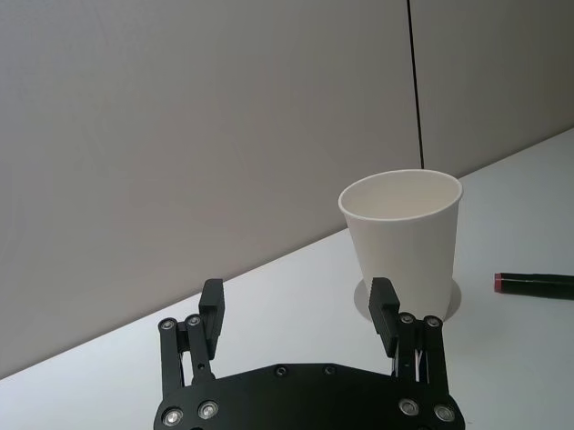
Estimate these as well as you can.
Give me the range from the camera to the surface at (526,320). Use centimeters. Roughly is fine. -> ~27 centimeters
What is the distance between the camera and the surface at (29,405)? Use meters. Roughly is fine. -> ~0.32 meters
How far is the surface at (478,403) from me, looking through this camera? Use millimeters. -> ~226 millimeters
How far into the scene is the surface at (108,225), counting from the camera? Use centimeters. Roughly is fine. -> ~36 centimeters
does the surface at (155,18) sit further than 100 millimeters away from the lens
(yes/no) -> yes
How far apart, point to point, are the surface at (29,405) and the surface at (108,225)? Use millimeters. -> ~175 millimeters
